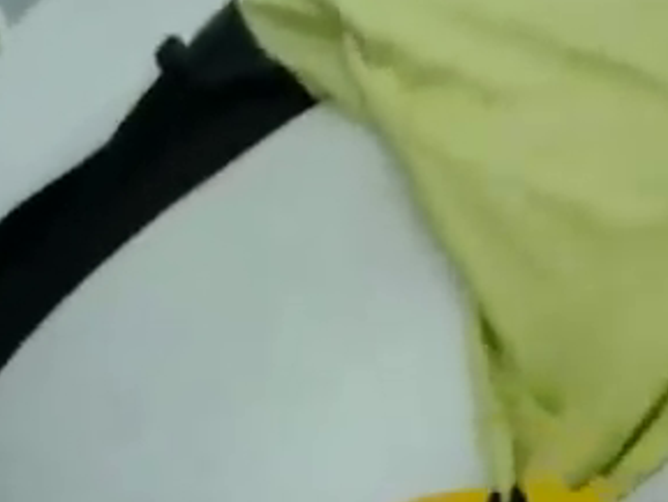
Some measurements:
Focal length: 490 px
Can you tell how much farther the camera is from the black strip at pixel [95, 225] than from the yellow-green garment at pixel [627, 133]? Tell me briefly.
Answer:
Around 98 mm, I think.
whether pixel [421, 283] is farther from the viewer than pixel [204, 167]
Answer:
No
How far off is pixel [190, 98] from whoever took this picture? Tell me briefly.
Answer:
Roughly 255 mm from the viewpoint.
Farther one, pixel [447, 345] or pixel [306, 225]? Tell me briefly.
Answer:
That would be pixel [306, 225].
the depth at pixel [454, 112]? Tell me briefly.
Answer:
Close to 195 mm.
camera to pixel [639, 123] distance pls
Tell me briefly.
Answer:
I'd say 162 mm.
